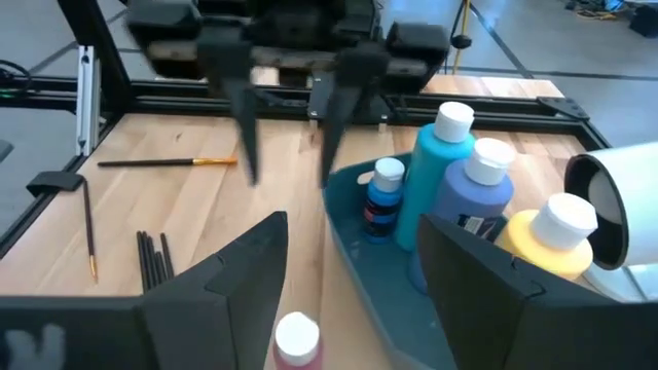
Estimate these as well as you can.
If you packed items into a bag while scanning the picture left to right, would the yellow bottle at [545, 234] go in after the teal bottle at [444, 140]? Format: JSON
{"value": "yes"}
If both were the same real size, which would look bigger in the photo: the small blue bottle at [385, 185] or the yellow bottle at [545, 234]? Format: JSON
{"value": "the yellow bottle"}
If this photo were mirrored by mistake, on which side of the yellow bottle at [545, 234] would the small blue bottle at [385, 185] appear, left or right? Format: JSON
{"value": "right"}
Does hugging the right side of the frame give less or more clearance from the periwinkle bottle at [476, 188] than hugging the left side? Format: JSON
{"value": "less"}
